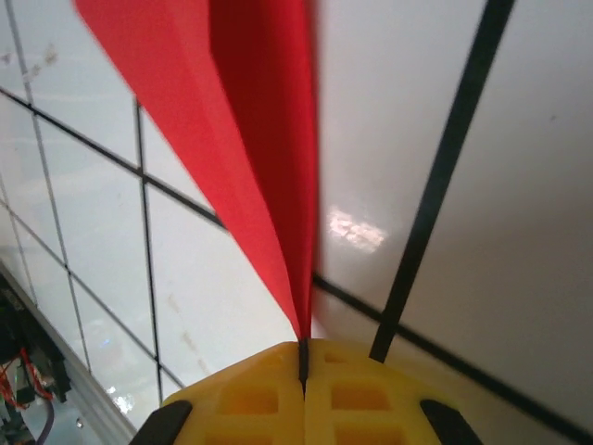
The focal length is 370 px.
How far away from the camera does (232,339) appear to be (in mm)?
128

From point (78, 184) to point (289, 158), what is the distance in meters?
0.140

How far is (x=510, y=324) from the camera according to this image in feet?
0.213

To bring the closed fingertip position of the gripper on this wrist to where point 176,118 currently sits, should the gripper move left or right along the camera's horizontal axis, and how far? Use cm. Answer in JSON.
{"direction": "left", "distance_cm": 3.5}

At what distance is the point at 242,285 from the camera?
114mm

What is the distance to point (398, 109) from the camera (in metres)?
0.066

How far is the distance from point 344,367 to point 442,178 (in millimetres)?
42

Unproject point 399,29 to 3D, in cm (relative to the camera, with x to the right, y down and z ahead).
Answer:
(1.7, -3.3, 6.1)

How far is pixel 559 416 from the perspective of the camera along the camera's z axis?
0.212 ft

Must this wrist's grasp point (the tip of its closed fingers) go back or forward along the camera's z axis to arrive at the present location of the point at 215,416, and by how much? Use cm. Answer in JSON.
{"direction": "back", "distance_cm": 3.4}

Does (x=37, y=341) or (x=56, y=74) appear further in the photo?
(x=37, y=341)

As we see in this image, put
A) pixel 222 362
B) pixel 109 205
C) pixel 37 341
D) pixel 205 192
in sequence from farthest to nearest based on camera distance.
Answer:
pixel 37 341
pixel 109 205
pixel 222 362
pixel 205 192

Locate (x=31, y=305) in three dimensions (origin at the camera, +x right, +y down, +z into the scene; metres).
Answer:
(-0.250, 0.075, 0.342)

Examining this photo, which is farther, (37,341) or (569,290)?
(37,341)

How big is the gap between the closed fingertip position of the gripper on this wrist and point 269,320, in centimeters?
2.1

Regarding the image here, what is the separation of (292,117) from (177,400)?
0.059m

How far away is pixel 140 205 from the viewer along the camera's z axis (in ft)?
0.460

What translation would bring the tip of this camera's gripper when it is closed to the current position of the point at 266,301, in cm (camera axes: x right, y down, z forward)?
(-1.1, -1.2, 1.6)

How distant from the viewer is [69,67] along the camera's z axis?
142 mm

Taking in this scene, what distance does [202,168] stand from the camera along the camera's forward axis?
10.0cm

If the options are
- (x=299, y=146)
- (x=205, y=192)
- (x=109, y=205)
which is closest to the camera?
(x=299, y=146)

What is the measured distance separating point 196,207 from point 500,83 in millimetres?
89

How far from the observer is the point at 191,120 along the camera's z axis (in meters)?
0.097

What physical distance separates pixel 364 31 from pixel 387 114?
0.015 metres

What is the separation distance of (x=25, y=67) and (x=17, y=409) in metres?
0.380

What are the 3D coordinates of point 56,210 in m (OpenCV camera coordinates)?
(-0.137, -0.009, 0.207)
